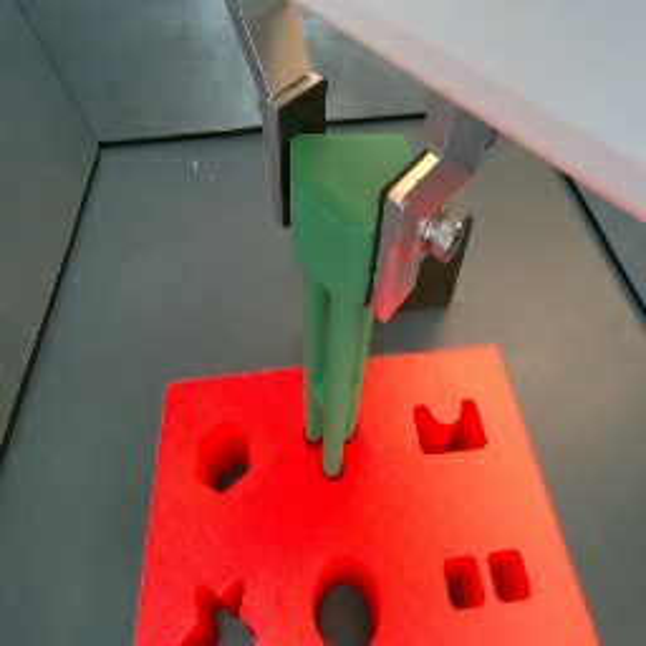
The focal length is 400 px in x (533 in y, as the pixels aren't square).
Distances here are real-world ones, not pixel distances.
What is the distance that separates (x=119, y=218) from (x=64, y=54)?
17.1 cm

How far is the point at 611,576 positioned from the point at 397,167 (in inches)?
10.03

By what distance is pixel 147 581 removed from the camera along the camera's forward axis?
20.8 cm

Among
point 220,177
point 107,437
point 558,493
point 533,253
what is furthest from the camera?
point 220,177

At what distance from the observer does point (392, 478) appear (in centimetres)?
23.3

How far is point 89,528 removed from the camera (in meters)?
0.270

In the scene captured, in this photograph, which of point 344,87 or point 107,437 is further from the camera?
point 344,87

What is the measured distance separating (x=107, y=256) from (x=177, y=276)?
0.080 m

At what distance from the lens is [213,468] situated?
26.5cm

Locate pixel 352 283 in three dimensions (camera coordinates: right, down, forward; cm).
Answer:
(1.2, -1.0, 13.0)

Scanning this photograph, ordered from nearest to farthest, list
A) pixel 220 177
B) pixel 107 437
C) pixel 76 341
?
pixel 107 437, pixel 76 341, pixel 220 177

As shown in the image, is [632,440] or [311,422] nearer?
[311,422]

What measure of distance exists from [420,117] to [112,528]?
1.526 ft

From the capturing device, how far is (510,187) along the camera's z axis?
431mm

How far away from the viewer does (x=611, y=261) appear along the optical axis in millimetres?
377

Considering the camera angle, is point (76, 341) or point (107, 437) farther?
point (76, 341)

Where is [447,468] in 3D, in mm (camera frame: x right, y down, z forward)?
(79, 64, 235)

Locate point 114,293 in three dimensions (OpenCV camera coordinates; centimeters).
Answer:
(-18.9, -2.3, 37.1)

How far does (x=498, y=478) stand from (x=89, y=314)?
1.144ft

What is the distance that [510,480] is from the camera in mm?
231

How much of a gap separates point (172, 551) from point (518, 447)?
0.680 ft

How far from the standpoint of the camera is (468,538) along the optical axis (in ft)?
0.708

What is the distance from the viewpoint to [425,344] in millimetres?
337
